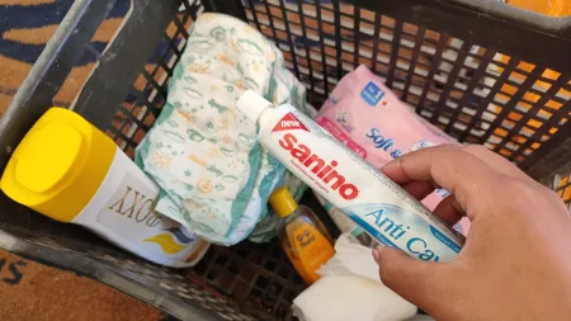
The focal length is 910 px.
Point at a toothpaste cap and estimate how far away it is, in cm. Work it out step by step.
Location: (251, 105)
Edge pixels: (239, 99), (263, 109)
Span in the image = sqrt((263 - 239)^2 + (109 - 99)^2) = 26 px
True span ≈ 1.5 cm
Distance from the camera = focal length * true span / span in the image = 910 * 1.5 / 26 = 52.5 cm
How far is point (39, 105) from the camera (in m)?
0.555
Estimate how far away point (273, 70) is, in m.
0.621
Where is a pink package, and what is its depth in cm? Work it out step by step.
Location: (380, 124)
Edge pixels: (335, 88), (468, 221)
Span in the image = sqrt((468 - 335)^2 + (221 - 88)^2) = 188 px
True span ≈ 13.7 cm
Distance from the camera = focal length * true span / span in the image = 910 * 13.7 / 188 = 66.3 cm
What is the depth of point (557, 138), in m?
0.608
